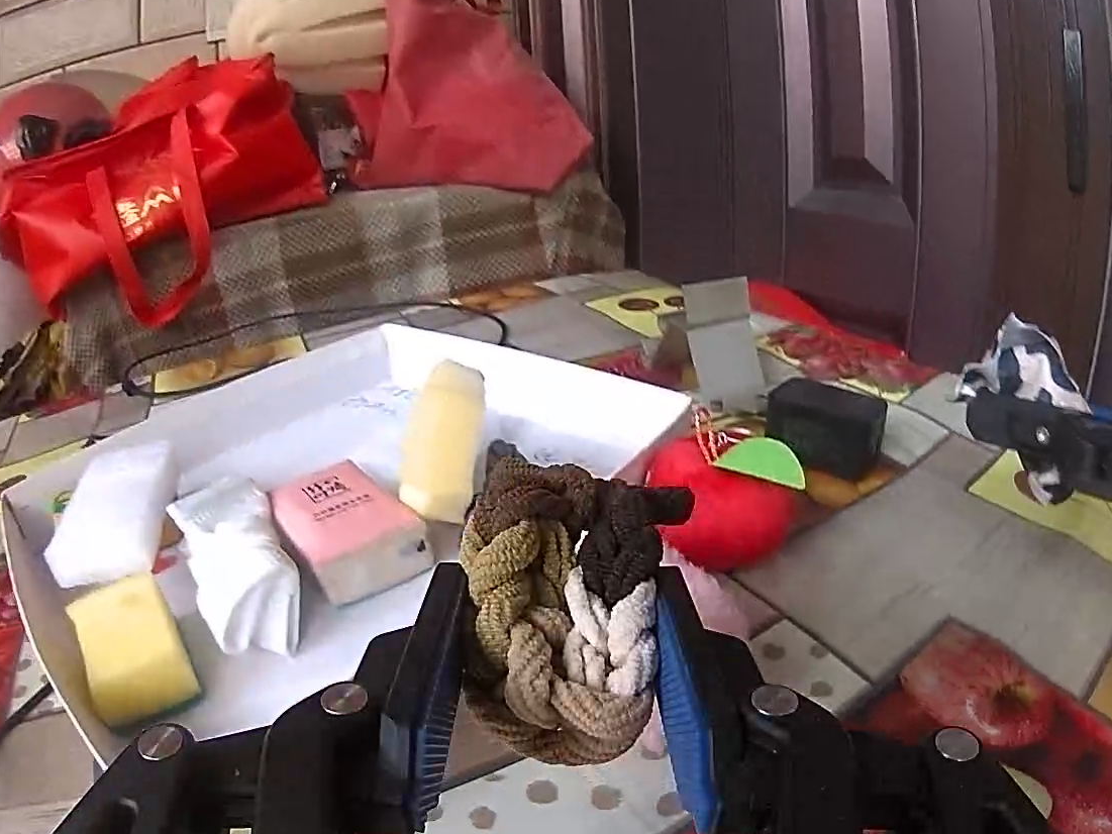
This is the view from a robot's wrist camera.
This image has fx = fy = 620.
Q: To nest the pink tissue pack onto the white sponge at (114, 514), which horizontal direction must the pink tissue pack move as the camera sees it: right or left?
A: left
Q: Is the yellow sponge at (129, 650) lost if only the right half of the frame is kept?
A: yes
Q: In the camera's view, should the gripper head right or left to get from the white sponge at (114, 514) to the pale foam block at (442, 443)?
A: right
